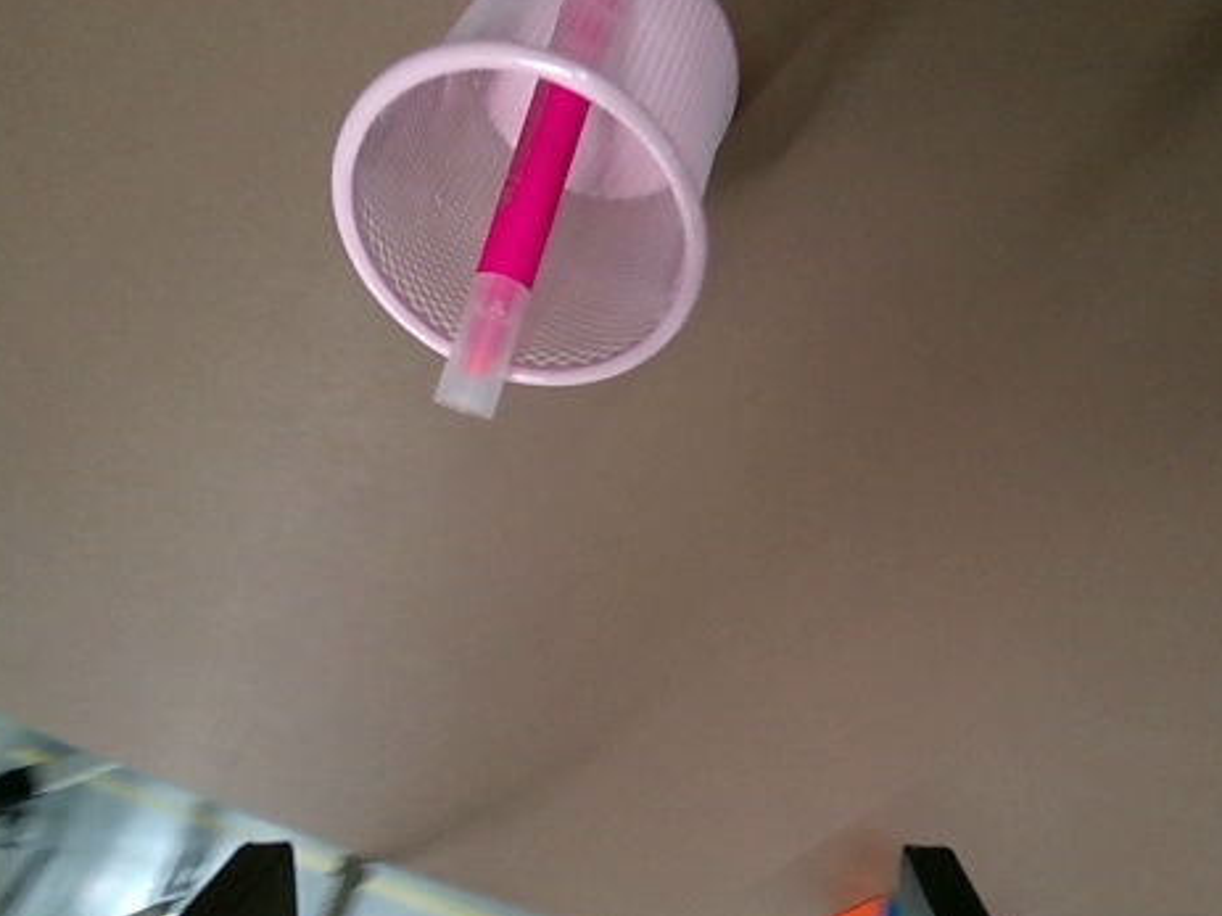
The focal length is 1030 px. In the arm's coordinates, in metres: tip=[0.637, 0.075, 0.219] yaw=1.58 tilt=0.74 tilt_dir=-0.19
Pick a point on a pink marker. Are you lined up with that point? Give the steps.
Pink marker: pixel (492, 318)
Going straight down, the gripper lands at: (754, 160)
Error right in the image ≈ -0.048 m
Error up in the image ≈ 0.021 m (as if seen from straight overhead; perspective puts the point's pixel below the landing spot)
Image right, in the arm's axes = (cos(yaw), sin(yaw)) = (cos(1.58), sin(1.58)) = (-0.009, 1.000)
Image up, in the arm's axes = (-sin(yaw), cos(yaw)) = (-1.000, -0.009)
Move = error right × image right + error up × image up = -0.048 × (-0.009, 1.000) + 0.021 × (-1.000, -0.009) = (-0.021, -0.048) m
Goal = tip + move = (0.637, 0.075) + (-0.021, -0.048) = (0.616, 0.027) m
Length of the move = √((-0.021)² + (-0.048)²) = 0.052 m
Lined up (within 0.02 m)? 0.052 ≥ 0.02, so no
